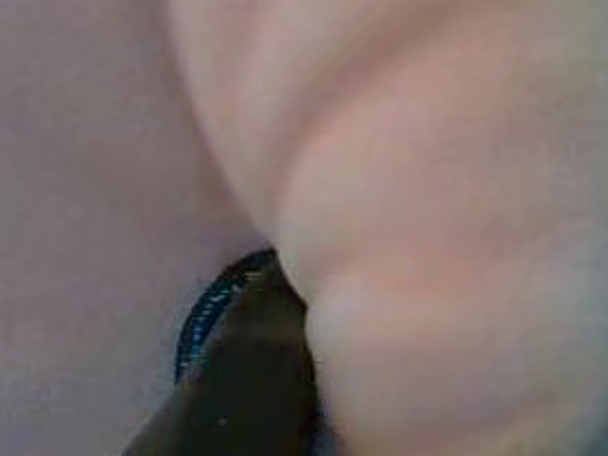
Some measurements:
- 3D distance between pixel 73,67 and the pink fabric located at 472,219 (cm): 4
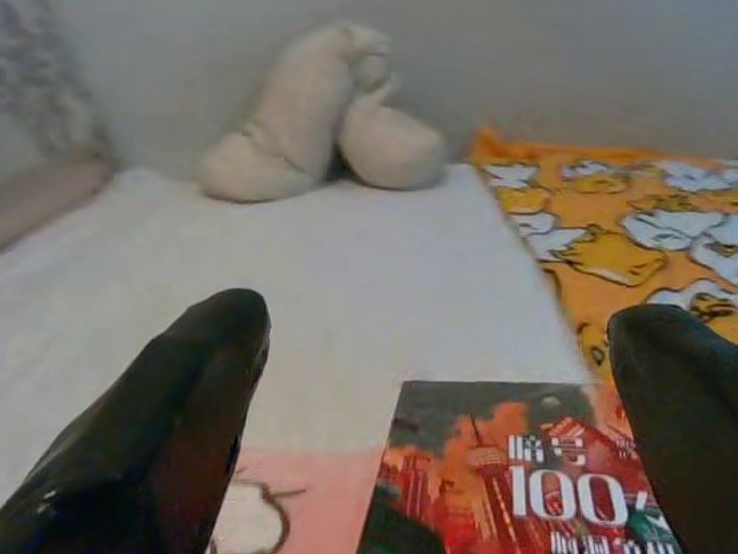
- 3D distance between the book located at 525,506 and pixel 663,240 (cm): 66
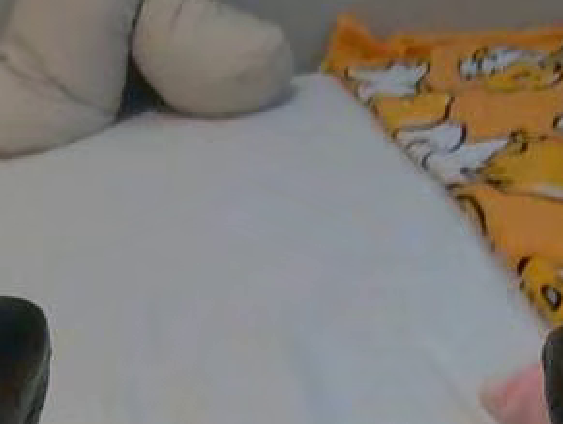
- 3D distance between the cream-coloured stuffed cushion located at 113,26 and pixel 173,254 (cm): 48
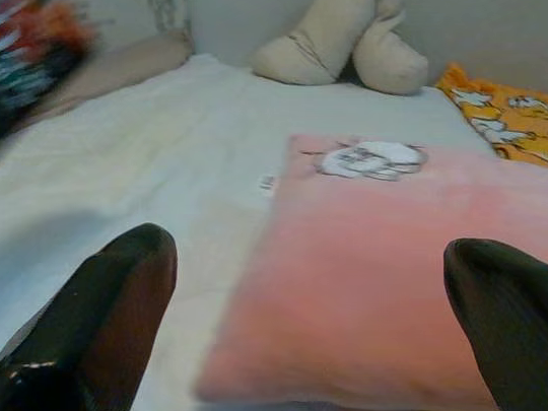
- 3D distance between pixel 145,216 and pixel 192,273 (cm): 12
